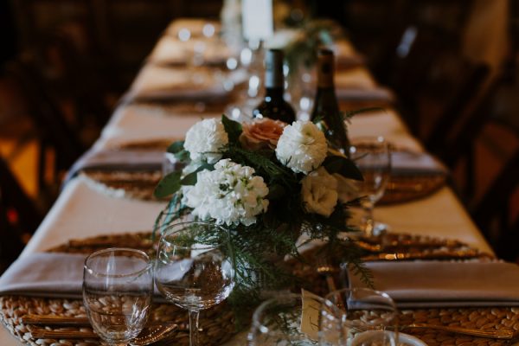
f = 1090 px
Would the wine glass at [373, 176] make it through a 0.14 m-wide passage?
Yes

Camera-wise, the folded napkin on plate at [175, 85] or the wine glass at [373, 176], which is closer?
The wine glass

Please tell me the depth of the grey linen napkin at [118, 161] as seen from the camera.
2.59 m

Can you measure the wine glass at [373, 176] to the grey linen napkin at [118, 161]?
0.66 m

